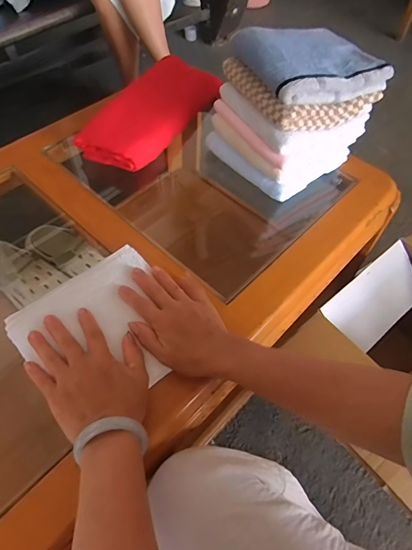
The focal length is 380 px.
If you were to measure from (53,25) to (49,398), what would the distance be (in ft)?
3.51

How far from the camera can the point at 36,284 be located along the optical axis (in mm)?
807

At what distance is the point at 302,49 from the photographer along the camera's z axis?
55.4 cm

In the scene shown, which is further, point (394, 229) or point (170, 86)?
point (394, 229)

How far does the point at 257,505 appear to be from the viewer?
0.39 meters

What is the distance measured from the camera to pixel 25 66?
1.22 meters

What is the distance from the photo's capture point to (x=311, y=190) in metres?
0.75

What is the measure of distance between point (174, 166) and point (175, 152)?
40 mm

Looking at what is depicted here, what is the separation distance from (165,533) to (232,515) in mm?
70

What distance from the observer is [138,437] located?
37.0cm

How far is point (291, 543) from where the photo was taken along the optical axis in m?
0.37

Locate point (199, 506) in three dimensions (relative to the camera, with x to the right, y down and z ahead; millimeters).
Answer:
(-7, 234, 386)

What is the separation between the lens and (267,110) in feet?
1.78

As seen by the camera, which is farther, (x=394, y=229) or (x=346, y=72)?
(x=394, y=229)

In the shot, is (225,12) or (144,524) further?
(225,12)

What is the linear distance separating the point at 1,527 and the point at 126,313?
0.25m

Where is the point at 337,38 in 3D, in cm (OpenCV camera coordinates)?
(20.3, -36.6, 59.2)

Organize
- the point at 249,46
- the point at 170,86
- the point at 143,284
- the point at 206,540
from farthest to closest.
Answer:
the point at 170,86
the point at 249,46
the point at 143,284
the point at 206,540

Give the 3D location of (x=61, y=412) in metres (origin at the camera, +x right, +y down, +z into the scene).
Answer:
(-0.150, 0.143, 0.396)

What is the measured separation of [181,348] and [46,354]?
0.15 m

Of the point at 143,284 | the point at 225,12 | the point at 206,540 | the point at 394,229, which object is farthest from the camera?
the point at 225,12

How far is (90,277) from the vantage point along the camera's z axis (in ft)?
1.67

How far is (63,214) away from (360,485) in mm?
731
